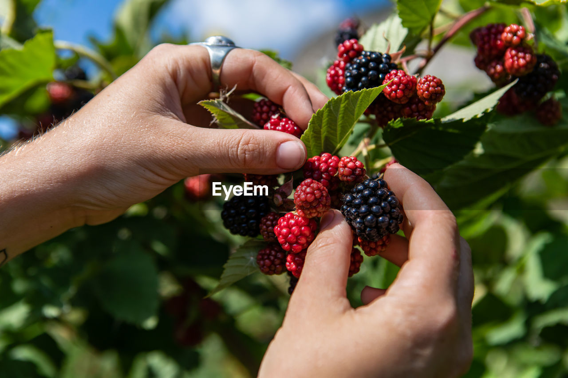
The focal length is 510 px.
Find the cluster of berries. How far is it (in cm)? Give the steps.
Location: (311, 208)
Edges: (231, 231), (396, 198)
Size in pixels = √((396 − 231)² + (231 − 198)²) = 168 px
Real size ≈ 6.1 cm
Distance from the camera = focal length × real size ÷ size in pixels = 510 × 6.1 ÷ 168 = 18.5 cm
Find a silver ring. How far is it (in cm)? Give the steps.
Location: (217, 55)
Edges: (214, 91), (217, 35)
Size in pixels = √((217 − 214)² + (91 − 35)²) = 56 px
Real size ≈ 2.6 cm
Distance from the camera = focal length × real size ÷ size in pixels = 510 × 2.6 ÷ 56 = 23.7 cm
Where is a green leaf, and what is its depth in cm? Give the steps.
Location: (439, 136)
Edges: (395, 155), (514, 83)
Size in pixels = √((514 − 395)² + (155 − 83)²) = 139 px
Real size ≈ 5.5 cm
Distance from the camera = focal length × real size ÷ size in pixels = 510 × 5.5 ÷ 139 = 20.2 cm
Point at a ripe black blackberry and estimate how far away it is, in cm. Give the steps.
Location: (372, 210)
Edges: (356, 185), (388, 233)
Size in pixels = √((388 − 356)² + (233 − 185)²) = 58 px
Real size ≈ 2.0 cm
Distance from the camera = focal length × real size ÷ size in pixels = 510 × 2.0 ÷ 58 = 17.6 cm
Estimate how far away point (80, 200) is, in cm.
22.7
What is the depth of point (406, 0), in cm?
20.4
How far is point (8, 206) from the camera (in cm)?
21.7
